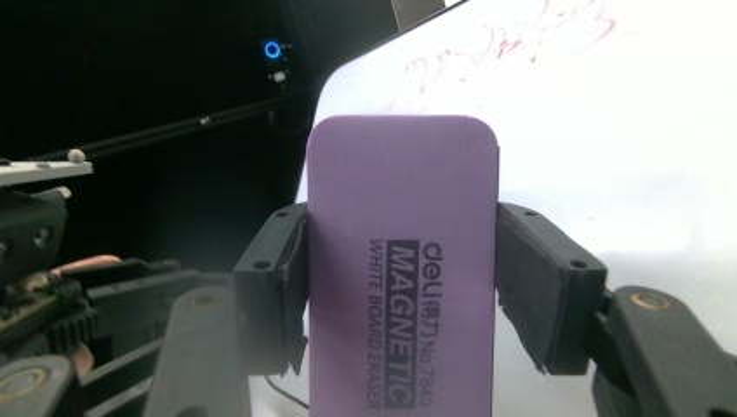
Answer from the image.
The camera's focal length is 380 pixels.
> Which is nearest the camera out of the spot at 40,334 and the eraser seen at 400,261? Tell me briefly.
The eraser seen at 400,261, by the look of it.
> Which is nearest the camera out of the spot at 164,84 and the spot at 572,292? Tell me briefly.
The spot at 572,292, by the look of it.
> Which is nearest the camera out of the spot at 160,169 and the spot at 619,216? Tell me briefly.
The spot at 619,216, by the look of it.
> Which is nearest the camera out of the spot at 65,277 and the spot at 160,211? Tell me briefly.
The spot at 65,277, by the look of it.
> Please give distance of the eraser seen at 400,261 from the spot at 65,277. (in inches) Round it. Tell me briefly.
Roughly 7in.
